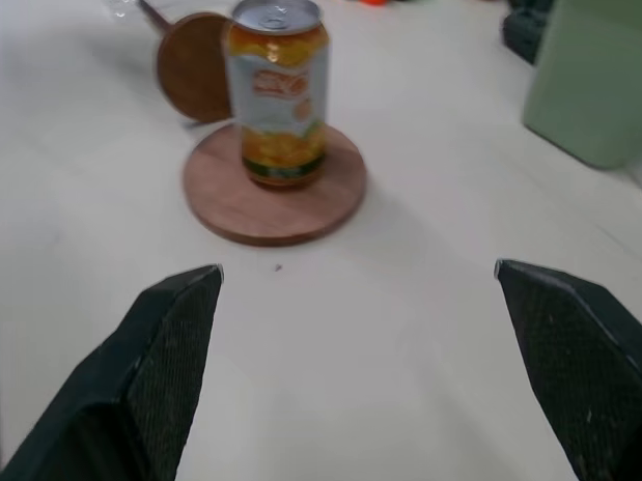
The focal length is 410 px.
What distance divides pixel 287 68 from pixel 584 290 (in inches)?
8.09

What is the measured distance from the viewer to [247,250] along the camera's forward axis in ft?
0.946

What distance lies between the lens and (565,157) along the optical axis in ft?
1.225

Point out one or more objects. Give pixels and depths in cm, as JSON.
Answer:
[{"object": "drink can", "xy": [277, 92], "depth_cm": 24.5}]

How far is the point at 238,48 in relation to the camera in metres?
0.233

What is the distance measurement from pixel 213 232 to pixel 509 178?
0.252m

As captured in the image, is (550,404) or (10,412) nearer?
(550,404)

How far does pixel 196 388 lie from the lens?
3.29 inches

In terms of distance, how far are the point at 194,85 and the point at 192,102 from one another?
1.5 centimetres

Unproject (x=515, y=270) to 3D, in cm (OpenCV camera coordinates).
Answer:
(4.5, 0.7, 9.4)

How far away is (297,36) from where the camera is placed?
23.0 centimetres

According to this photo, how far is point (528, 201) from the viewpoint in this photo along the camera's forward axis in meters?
0.335

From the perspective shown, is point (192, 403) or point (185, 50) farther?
point (185, 50)

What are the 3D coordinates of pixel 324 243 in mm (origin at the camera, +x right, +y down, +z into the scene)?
(2, 2, 294)

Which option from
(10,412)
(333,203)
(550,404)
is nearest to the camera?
(550,404)

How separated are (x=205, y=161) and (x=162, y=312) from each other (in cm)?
27.6

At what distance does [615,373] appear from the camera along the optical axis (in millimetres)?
63

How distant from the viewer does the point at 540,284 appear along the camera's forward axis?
0.273ft
